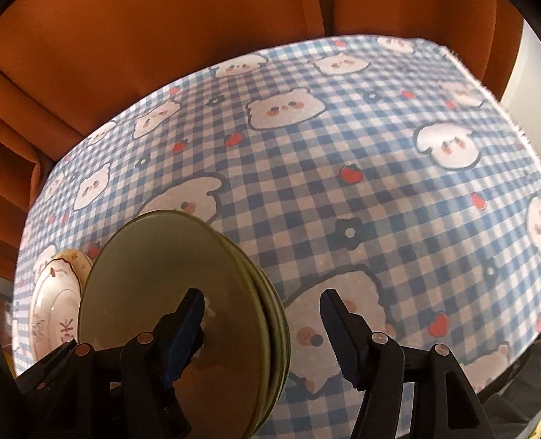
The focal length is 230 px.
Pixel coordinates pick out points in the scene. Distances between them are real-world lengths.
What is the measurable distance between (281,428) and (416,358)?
13.5cm

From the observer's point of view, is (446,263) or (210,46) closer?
(446,263)

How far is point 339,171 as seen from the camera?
0.700 feet

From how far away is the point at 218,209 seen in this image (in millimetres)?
219

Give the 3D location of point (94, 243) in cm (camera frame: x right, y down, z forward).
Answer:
(-23.7, 2.8, 23.8)

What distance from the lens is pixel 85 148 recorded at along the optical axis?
37.6cm

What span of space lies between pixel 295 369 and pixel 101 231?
0.936ft

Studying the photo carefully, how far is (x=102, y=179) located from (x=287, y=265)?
1.076 feet

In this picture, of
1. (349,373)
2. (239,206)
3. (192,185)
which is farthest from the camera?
(192,185)

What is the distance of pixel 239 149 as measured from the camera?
25.0cm

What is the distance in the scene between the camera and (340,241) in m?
0.183

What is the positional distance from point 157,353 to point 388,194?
212 millimetres

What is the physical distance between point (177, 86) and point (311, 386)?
1.651 ft

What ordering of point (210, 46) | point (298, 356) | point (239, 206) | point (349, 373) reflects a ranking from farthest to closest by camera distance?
point (210, 46)
point (239, 206)
point (298, 356)
point (349, 373)

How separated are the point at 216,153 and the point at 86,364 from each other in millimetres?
245

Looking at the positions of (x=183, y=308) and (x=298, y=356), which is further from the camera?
(x=298, y=356)

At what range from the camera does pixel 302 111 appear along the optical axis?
10.34 inches

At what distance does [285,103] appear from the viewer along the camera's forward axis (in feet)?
0.907

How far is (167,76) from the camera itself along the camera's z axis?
36.4 cm

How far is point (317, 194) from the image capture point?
0.677 feet

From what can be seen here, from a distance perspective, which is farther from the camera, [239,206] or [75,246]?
[75,246]

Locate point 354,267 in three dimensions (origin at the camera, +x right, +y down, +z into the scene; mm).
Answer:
(68, 38, 171)

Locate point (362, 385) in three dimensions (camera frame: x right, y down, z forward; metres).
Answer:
(0.034, 0.058, 0.060)
